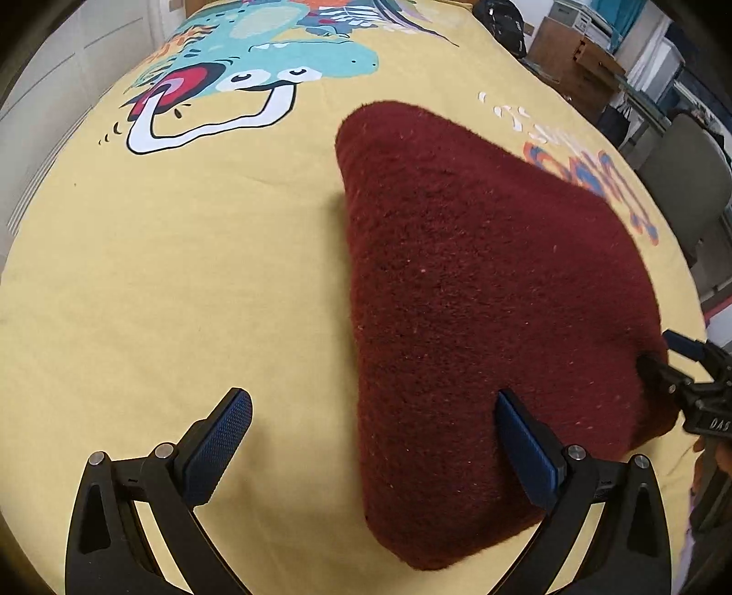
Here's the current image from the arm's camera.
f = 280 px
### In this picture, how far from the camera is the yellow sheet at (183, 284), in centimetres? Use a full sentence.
The yellow sheet at (183, 284) has a depth from the camera of 17.0 cm.

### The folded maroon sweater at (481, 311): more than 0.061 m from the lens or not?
yes

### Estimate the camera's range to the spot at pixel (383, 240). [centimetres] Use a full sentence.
From the lens, the spot at pixel (383, 240) is about 12.1 cm away.

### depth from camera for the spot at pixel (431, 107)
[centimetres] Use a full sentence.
The camera sees the spot at pixel (431, 107) at a depth of 29.3 cm.

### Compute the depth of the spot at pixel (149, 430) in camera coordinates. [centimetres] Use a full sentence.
In camera coordinates, the spot at pixel (149, 430) has a depth of 13.1 cm.

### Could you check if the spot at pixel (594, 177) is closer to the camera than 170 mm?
no

